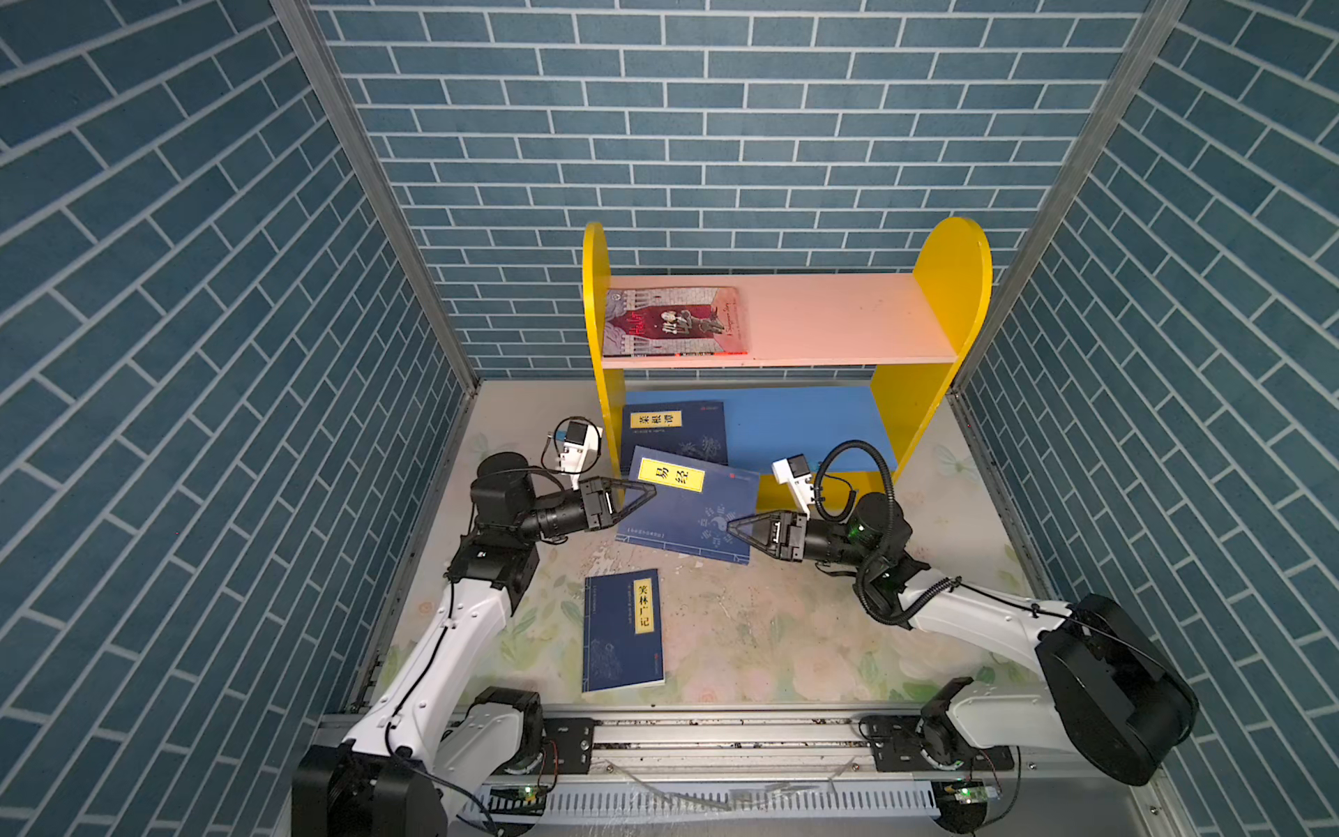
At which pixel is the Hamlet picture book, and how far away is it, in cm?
(655, 321), 73.8 cm
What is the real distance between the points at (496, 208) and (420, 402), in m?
0.429
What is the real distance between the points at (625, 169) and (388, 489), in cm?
72.6
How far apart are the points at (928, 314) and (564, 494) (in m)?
0.593
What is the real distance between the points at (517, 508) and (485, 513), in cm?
3.6
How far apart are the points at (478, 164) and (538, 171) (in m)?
0.105
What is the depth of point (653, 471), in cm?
71.5
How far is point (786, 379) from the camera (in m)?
1.298
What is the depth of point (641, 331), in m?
0.726
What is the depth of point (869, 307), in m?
0.781
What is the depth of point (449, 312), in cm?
113.5
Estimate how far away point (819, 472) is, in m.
0.725
